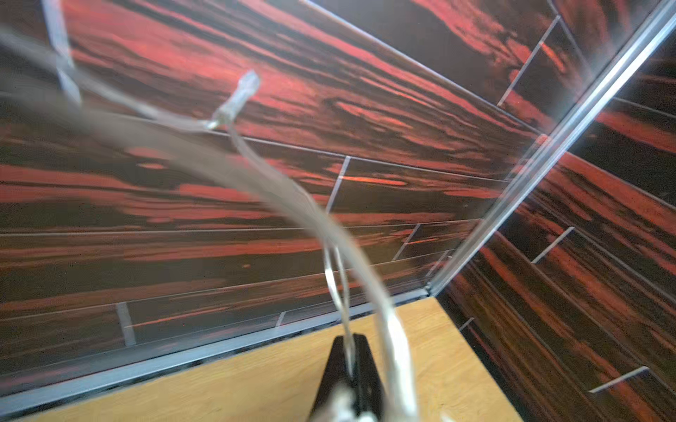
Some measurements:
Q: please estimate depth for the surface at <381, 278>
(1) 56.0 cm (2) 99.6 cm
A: 1
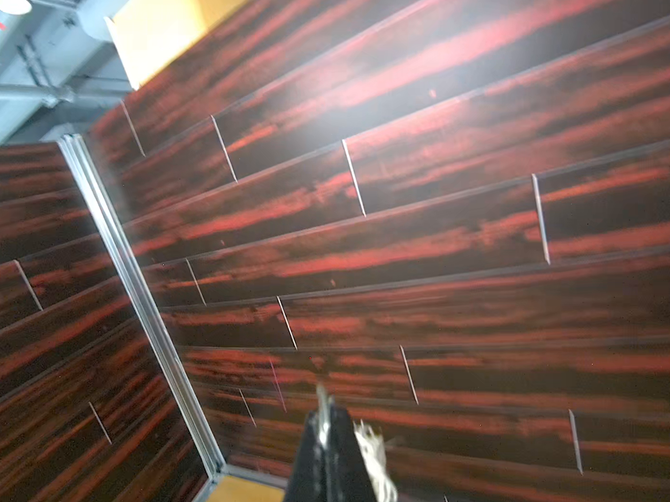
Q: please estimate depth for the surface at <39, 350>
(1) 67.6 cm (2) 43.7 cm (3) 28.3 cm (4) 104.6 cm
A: 1
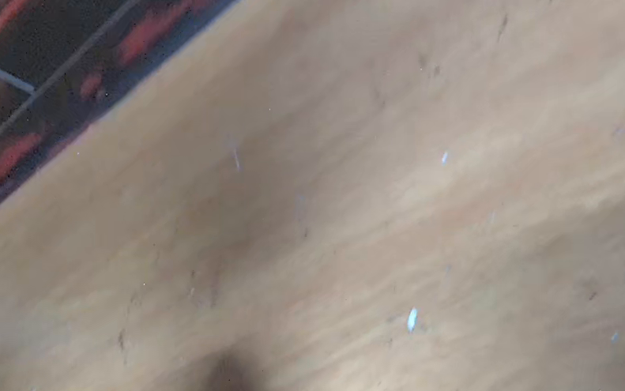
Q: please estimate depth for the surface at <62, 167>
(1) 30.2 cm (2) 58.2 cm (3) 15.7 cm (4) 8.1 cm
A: 2
